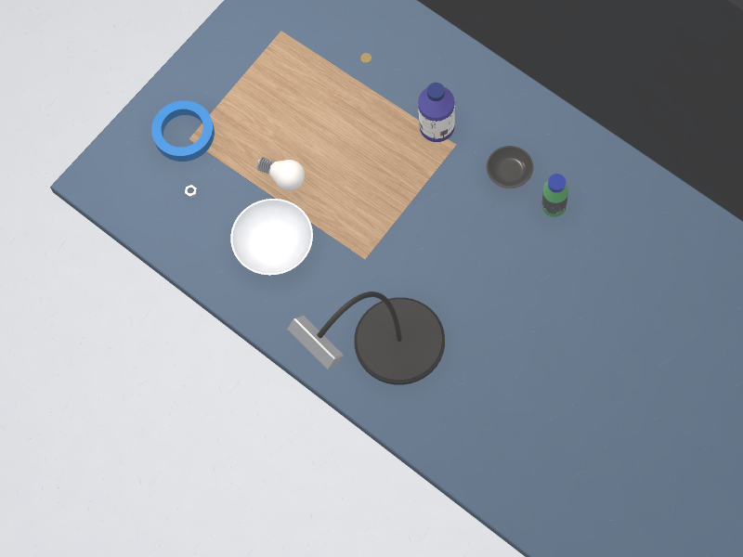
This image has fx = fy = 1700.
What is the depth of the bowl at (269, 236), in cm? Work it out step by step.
True size ≈ 14.2 cm
Edges: (230, 236), (312, 236)
Size in the image = 312 - 230 = 82 px
Depth = focal length * true size / size in the image = 1700 * 14.2 / 82 = 294.4 cm
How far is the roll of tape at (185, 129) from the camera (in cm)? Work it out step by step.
True size ≈ 10.8 cm
Edges: (154, 140), (212, 121)
Size in the image = sqrt((212 - 154)^2 + (140 - 121)^2) = 61 px
Depth = focal length * true size / size in the image = 1700 * 10.8 / 61 = 301.0 cm
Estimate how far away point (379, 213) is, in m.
2.99
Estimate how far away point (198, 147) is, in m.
3.02
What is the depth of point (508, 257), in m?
2.95
